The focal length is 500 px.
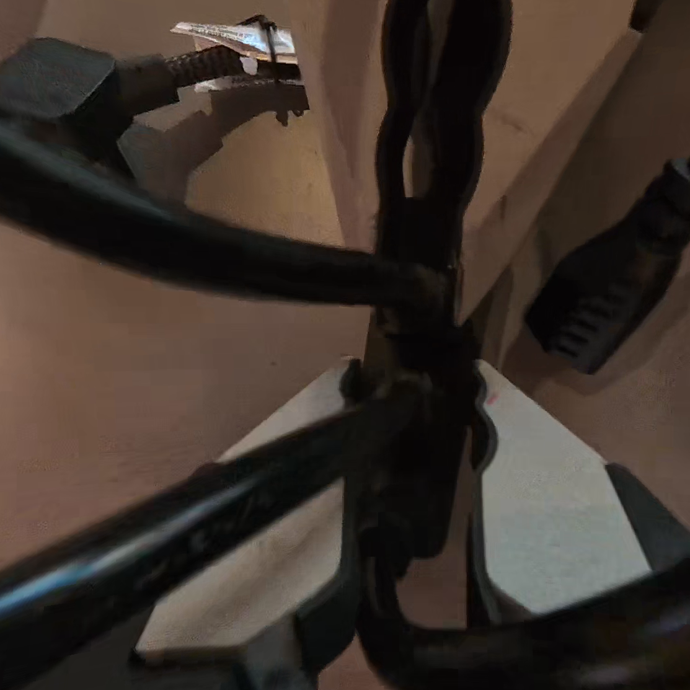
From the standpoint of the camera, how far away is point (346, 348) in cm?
19.4

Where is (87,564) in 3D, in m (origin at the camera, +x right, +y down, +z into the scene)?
(-0.023, 0.020, 0.047)

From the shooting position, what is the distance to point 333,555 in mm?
73

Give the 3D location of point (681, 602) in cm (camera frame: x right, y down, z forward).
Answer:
(2.9, 2.2, 3.6)

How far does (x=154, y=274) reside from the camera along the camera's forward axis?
0.056 metres

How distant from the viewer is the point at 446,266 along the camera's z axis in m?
0.117

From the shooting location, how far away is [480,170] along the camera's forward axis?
0.338ft

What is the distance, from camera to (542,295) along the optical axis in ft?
0.556

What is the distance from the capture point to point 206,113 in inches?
8.35

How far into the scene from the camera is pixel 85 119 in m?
0.172

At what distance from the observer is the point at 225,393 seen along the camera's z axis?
20.4 centimetres
